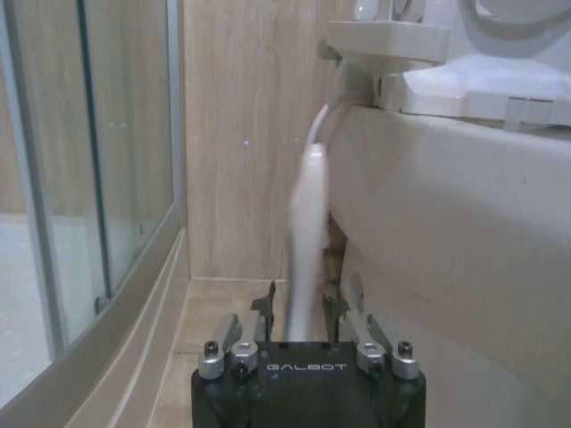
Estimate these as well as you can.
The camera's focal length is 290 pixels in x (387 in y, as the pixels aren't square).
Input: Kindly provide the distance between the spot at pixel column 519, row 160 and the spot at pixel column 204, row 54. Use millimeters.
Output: Approximately 680 mm.
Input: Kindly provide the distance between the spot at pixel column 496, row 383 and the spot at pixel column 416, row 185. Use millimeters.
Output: Approximately 194 mm.
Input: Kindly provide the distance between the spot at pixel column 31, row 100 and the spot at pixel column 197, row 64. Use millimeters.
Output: Approximately 455 mm.
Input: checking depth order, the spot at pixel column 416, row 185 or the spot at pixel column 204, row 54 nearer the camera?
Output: The spot at pixel column 416, row 185.
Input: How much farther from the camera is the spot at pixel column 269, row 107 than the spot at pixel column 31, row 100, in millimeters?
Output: Approximately 449 mm.
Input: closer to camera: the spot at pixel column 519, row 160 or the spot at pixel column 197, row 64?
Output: The spot at pixel column 519, row 160.
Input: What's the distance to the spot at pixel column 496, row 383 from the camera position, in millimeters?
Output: Approximately 321 mm.
